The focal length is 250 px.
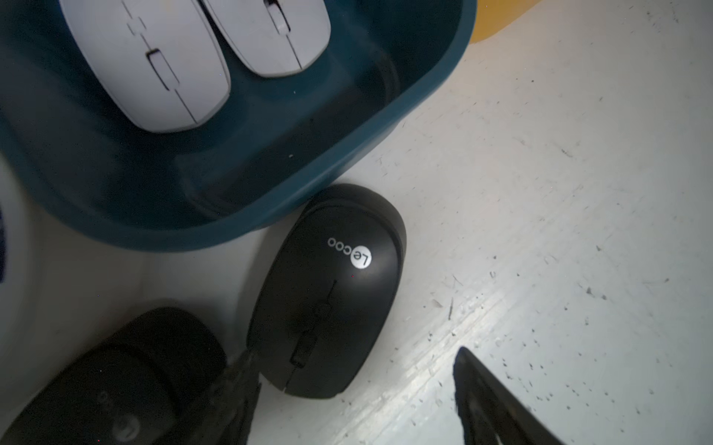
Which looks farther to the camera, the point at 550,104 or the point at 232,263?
the point at 550,104

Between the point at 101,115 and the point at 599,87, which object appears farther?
the point at 599,87

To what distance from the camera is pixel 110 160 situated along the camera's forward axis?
10.0 cm

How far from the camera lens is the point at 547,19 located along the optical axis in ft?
0.574

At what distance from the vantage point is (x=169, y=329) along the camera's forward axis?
10.9 cm

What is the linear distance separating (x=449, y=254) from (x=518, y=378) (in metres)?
0.074

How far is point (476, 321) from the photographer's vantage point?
14.2 centimetres

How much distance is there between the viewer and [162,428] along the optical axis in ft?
0.315

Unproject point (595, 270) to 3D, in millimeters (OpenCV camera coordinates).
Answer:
(147, 30, 152)

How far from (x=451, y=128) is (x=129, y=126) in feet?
0.579

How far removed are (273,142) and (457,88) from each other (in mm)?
120

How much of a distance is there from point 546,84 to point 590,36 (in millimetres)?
54

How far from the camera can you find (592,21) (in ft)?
0.584

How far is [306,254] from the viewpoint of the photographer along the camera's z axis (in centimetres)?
11.2

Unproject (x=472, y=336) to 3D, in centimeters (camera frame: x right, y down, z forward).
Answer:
(6.6, 6.2, 14.1)

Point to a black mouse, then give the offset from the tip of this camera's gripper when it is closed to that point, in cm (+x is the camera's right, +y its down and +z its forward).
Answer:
(328, 293), offset (-1.2, -1.9, 1.5)

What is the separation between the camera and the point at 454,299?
0.142 m

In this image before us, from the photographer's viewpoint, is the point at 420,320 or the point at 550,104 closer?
the point at 420,320
